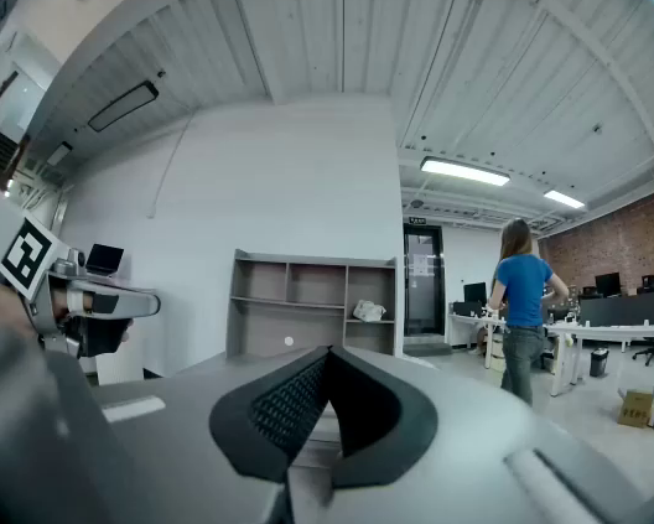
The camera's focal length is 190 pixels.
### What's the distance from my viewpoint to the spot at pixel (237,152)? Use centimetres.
I'd estimate 123.9 cm.

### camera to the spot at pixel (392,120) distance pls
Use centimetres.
Around 124.4 cm.

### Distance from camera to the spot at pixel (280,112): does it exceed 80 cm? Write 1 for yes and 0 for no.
1

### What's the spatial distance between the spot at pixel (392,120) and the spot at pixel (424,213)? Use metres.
Somewhere around 2.626 m.

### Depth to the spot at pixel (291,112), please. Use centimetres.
I'd estimate 129.5 cm.

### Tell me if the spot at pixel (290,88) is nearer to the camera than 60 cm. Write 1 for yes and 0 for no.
0

